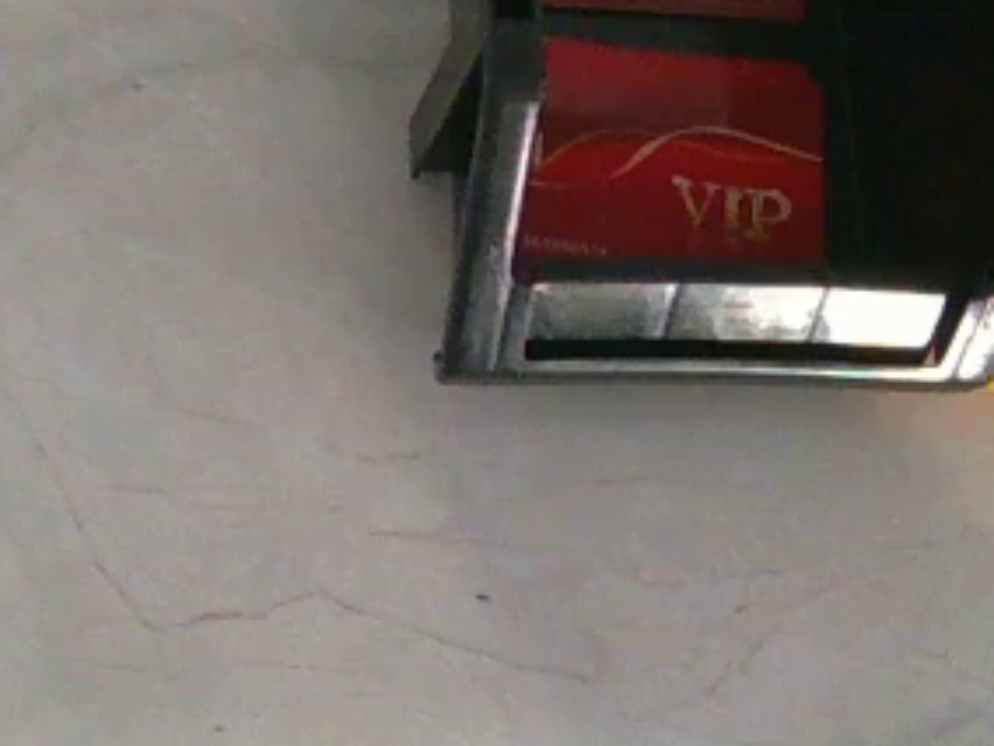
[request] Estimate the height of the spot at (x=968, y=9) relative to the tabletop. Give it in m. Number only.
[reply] 0.054
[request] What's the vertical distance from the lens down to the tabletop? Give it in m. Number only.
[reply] 0.287
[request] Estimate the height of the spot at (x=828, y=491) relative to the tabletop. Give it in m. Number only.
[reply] 0.000
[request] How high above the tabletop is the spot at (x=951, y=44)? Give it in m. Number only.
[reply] 0.046
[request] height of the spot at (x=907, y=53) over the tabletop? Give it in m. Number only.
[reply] 0.030
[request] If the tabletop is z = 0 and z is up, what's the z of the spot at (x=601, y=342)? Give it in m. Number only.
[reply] 0.034
